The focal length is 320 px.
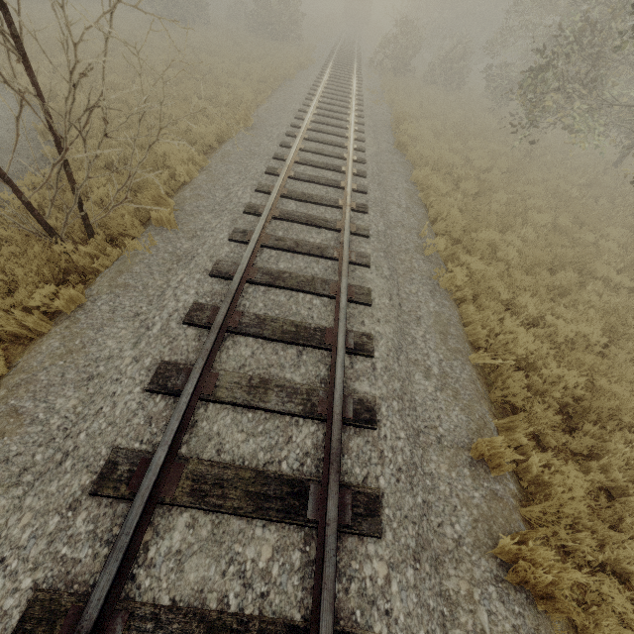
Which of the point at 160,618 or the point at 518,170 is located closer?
the point at 160,618

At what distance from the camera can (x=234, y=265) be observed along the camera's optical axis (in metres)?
4.91

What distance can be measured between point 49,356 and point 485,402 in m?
5.51

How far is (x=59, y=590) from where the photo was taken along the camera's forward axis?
7.36 ft

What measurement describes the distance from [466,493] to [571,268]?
683cm

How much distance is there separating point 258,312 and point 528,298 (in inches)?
204

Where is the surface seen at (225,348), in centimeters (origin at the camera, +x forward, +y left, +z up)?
(391, 113, -38)

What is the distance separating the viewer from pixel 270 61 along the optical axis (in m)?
19.6

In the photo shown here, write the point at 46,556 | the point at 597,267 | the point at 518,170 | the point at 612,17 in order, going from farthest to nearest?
the point at 518,170, the point at 612,17, the point at 597,267, the point at 46,556

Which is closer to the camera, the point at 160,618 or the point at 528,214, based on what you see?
the point at 160,618

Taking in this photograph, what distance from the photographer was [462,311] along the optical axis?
231 inches

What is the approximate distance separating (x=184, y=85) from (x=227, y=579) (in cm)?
1504

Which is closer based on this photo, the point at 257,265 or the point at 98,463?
the point at 98,463

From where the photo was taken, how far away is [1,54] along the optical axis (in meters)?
11.5

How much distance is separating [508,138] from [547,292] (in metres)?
12.1

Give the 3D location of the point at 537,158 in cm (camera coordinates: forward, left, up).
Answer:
(1399, -973, 697)

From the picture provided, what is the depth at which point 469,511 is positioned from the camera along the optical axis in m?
3.20

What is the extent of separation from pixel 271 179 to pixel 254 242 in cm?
299

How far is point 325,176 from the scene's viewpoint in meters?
8.01

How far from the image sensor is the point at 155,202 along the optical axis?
19.7ft

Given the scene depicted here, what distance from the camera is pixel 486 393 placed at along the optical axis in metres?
4.69

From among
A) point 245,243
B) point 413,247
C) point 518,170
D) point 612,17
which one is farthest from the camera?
point 518,170

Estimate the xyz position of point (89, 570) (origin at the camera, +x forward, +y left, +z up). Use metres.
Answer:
(2.34, 1.68, -1.87)
